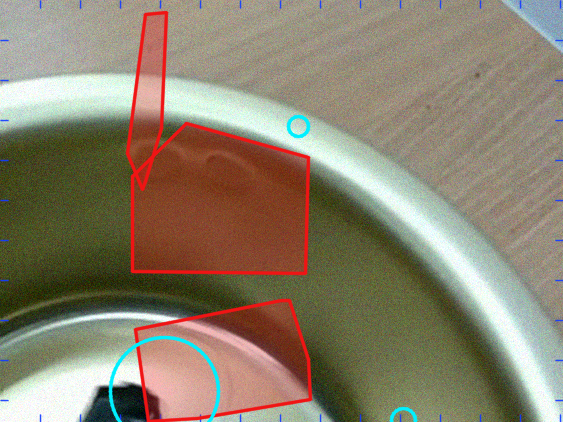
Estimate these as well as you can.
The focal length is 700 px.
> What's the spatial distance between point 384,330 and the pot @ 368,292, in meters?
about 0.008 m
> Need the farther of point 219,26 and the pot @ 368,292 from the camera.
point 219,26
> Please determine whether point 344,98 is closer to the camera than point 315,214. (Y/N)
N
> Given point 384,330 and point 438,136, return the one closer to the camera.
point 384,330
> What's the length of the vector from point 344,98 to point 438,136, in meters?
about 0.033 m
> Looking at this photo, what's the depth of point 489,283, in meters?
about 0.121 m
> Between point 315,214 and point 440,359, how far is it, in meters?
about 0.035 m
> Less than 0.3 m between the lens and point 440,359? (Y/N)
Y
